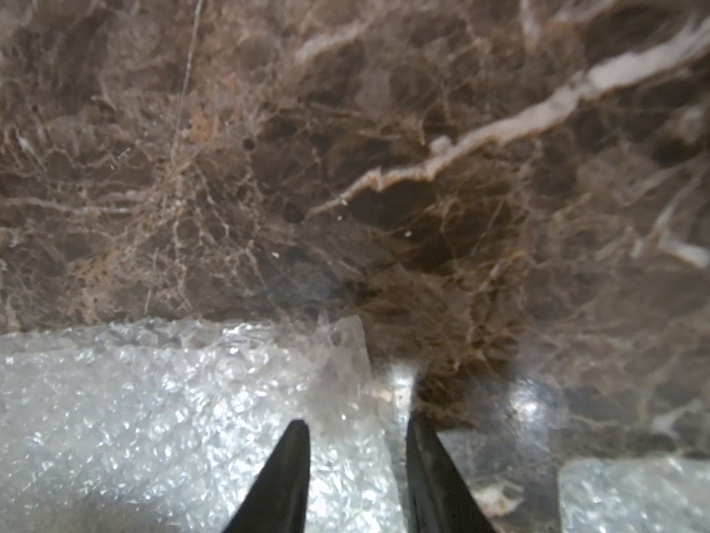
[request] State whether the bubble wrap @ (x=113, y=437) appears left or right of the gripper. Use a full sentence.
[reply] Relative to the gripper, the bubble wrap @ (x=113, y=437) is on the left.
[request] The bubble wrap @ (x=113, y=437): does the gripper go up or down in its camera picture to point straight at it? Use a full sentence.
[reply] In the camera picture, the vertical way to aim at the bubble wrap @ (x=113, y=437) is down.
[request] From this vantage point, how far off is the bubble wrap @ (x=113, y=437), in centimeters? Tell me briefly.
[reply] The depth of the bubble wrap @ (x=113, y=437) is 13.4 cm.
